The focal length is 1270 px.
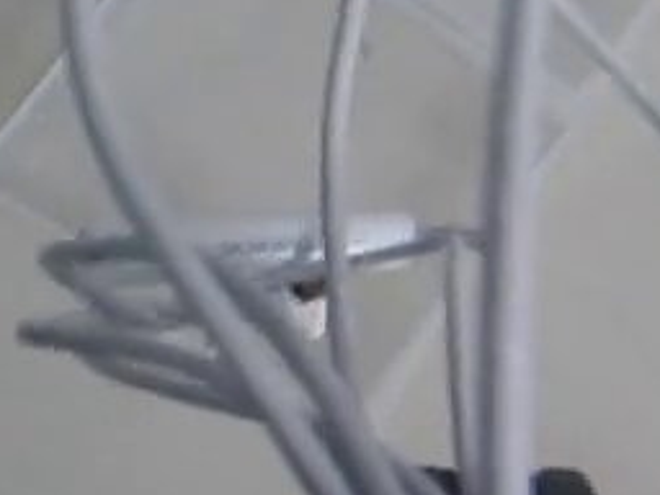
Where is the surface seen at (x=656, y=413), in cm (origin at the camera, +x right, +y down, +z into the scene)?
(8.0, 4.1, 30.8)

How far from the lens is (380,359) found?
0.31m

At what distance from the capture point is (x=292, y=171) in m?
0.32

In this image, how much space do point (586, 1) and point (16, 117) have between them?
143 mm

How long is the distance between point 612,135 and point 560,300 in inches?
1.71

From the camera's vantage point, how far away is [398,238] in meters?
0.31

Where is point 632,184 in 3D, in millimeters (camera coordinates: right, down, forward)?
(75, -16, 311)

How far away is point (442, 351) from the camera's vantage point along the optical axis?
31.3 centimetres

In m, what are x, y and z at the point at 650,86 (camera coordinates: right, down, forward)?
(0.080, -0.040, 0.311)

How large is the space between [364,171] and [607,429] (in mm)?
87

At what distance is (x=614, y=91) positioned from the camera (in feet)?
1.02

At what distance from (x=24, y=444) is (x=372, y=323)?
0.288 ft

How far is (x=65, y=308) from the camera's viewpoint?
0.32m

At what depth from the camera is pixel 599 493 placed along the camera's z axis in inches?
12.15

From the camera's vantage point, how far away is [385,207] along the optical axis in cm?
31.4

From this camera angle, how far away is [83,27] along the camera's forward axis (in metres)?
0.32

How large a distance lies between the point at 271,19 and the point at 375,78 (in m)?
0.03
